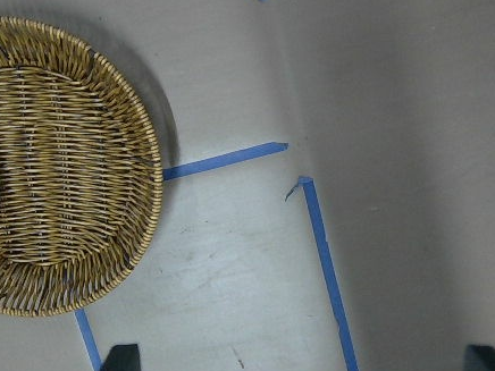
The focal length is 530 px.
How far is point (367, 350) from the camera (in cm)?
49.4
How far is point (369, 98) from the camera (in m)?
0.444
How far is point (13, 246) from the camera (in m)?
0.488
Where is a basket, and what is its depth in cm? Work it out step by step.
Location: (8, 91)
Opposite edges: (21, 19), (21, 314)
Size in the image = 314 - 19 = 295 px
True size ≈ 25.1 cm
Depth = focal length × true size / size in the image = 530 × 25.1 / 295 = 45.1 cm
